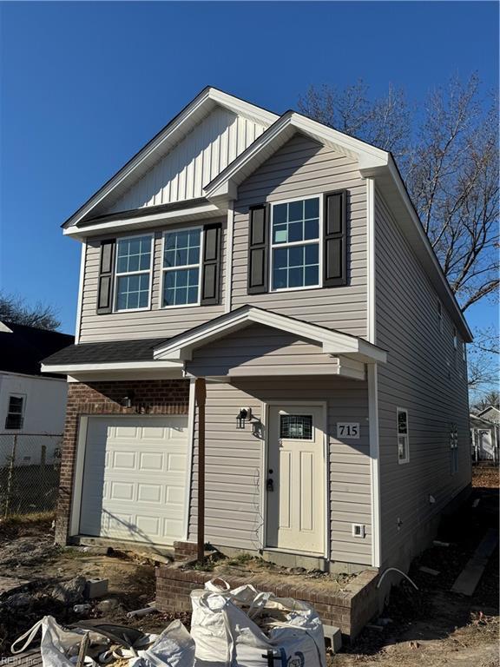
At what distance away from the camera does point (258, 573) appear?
6887 millimetres

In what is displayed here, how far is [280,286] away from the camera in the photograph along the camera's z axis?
26.9ft

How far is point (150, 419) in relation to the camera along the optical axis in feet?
31.7

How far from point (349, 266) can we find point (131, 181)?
5.41 metres

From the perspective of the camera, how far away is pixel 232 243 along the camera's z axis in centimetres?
869

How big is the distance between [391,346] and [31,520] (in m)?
8.32

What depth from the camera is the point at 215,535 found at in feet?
26.1

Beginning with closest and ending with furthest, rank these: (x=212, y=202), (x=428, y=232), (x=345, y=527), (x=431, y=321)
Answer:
(x=345, y=527), (x=212, y=202), (x=431, y=321), (x=428, y=232)

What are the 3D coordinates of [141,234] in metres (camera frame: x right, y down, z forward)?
(-2.11, -1.94, 10.15)

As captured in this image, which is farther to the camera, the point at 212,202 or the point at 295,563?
the point at 212,202

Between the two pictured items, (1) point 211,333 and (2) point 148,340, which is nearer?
(1) point 211,333

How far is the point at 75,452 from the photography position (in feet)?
32.8

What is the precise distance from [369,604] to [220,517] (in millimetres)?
2602

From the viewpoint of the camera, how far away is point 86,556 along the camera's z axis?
898 centimetres

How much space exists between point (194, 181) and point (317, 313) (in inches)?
165

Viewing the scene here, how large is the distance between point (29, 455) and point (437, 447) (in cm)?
1498

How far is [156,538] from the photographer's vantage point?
9141 mm

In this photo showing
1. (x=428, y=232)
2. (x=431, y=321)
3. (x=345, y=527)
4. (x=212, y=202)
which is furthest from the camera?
(x=428, y=232)

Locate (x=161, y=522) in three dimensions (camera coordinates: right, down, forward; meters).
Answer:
(-1.57, 3.33, 9.19)

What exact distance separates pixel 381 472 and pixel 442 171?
18006 millimetres

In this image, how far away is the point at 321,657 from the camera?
4.08 m

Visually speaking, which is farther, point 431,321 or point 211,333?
point 431,321

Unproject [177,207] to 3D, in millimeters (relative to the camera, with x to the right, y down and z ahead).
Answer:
(-1336, -2328, 9602)
